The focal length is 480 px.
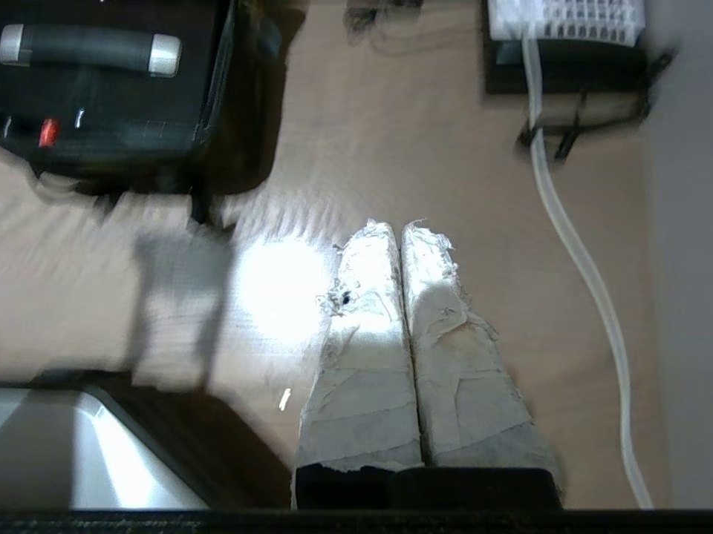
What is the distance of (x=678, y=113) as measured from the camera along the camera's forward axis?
56.7cm

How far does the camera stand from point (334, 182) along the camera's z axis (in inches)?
25.84

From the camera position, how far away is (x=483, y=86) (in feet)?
2.197

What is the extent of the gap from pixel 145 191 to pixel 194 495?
1.379 ft

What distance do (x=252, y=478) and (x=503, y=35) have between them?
65.7 cm

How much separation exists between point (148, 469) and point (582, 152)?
2.082 feet

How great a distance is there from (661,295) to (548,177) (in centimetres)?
21.0

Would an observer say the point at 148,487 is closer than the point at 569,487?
Yes

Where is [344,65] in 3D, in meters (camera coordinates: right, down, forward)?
(-0.016, -0.285, 0.676)

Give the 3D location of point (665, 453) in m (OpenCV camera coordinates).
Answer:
(0.403, 0.244, 0.615)

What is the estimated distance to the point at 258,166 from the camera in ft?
2.161

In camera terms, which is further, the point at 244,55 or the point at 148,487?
the point at 244,55

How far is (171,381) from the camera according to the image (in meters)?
0.627

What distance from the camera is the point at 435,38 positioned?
0.680 m

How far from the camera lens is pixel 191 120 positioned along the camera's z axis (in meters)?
0.516

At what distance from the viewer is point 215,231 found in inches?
25.57

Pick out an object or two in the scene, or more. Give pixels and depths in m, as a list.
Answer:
- case [101, 103]: 0.515 m
- bag [250, 96]: 0.585 m
